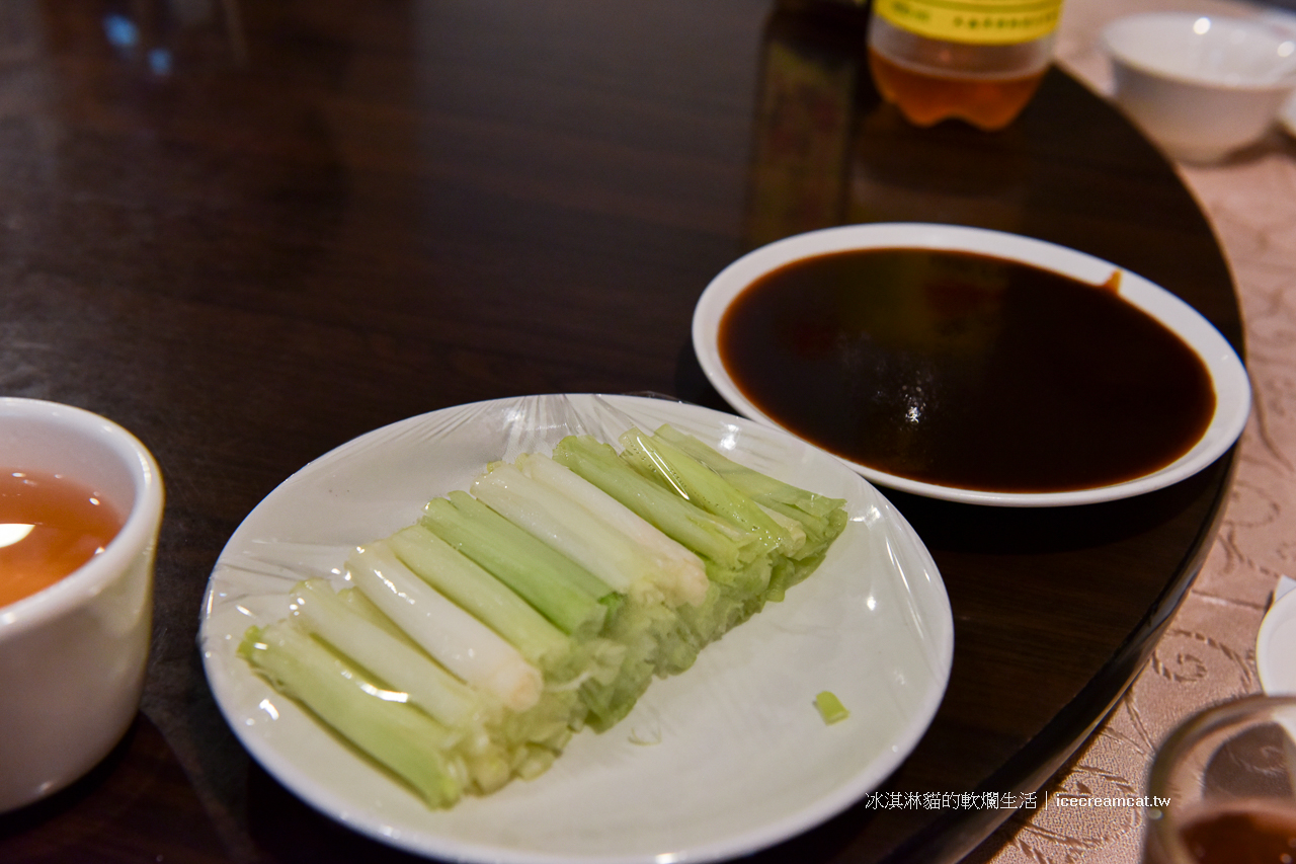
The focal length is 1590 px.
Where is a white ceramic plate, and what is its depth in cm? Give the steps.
Pixel: (1011, 250)
Edges: (712, 282), (1248, 398)
Apparent span = √((1248 - 712)² + (398 - 282)²) = 548 px
Physical span ≈ 15.3 cm
Distance = focal length × physical span / apparent span = 1590 × 15.3 / 548 = 44.4 cm
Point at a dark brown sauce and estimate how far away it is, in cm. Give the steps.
Pixel: (964, 370)
Edges: (720, 331), (1213, 409)
Apparent span = √((1213 - 720)² + (409 - 331)²) = 499 px
Physical span ≈ 13.2 cm
Distance = focal length × physical span / apparent span = 1590 × 13.2 / 499 = 42.1 cm
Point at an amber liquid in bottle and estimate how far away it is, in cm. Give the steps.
Pixel: (954, 77)
Edges: (869, 66), (1038, 86)
Apparent span = √((1038 - 869)² + (86 - 66)²) = 170 px
Physical span ≈ 6.1 cm
Distance = focal length × physical span / apparent span = 1590 × 6.1 / 170 = 57.1 cm
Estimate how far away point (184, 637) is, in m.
0.34
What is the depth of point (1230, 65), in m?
0.70
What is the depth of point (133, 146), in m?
0.52
